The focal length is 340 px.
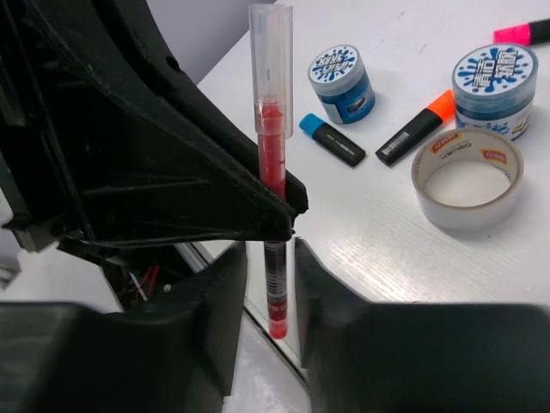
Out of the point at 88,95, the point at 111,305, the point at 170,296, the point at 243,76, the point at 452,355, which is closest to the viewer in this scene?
the point at 452,355

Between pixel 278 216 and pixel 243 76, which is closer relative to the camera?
pixel 278 216

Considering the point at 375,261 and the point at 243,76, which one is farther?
the point at 243,76

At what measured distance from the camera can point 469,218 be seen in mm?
275

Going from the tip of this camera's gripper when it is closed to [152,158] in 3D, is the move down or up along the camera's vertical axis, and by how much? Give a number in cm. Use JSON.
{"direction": "up", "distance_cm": 3.6}

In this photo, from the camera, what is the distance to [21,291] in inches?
22.96

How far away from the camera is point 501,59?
288 millimetres

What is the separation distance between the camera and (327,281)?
0.313ft

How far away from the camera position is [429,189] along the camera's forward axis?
33.5cm

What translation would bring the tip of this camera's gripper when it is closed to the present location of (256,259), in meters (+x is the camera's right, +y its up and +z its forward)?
(-0.024, -0.045, 0.243)

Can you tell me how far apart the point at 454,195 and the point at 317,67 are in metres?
0.21

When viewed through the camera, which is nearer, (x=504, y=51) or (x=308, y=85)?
(x=504, y=51)

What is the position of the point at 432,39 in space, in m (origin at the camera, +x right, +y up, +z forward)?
(0.194, 0.213, 0.432)

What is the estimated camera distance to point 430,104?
1.262 ft

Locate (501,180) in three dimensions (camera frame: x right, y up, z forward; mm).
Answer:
(202, 22, 309)

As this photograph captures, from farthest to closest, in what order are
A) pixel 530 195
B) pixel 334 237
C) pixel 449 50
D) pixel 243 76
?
pixel 243 76 > pixel 449 50 > pixel 334 237 > pixel 530 195

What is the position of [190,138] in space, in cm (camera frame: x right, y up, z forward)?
(-3.2, 2.3, 11.6)

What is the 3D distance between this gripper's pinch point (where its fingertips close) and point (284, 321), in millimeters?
36

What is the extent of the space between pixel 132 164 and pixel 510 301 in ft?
0.94

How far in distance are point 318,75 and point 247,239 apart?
31.2cm

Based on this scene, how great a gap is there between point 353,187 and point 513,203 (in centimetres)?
15.3

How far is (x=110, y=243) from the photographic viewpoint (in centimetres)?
13.4

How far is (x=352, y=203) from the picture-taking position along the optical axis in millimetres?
369

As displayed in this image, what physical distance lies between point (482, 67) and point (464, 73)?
0.01 metres

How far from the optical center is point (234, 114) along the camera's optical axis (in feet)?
1.80

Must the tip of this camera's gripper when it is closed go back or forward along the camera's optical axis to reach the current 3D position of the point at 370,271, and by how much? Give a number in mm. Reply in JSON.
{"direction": "forward", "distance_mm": 175}

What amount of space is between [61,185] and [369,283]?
0.27 metres
